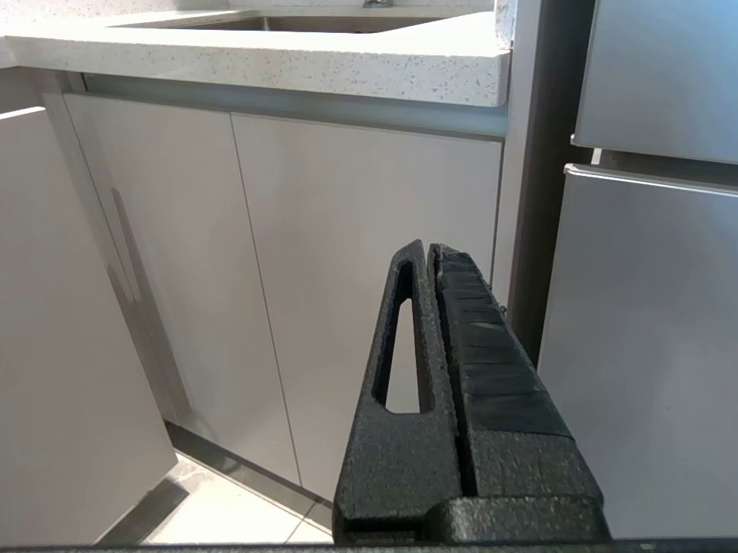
Taking the steel fridge @ (x=729, y=329) as the reference, point (x=250, y=442) is farther away by 619 mm.
Taking point (x=23, y=336) as the reference, point (x=288, y=446) is farther away by 192 mm.
Taking point (x=422, y=150) as the reference, point (x=88, y=127) is farther away by 234 mm.
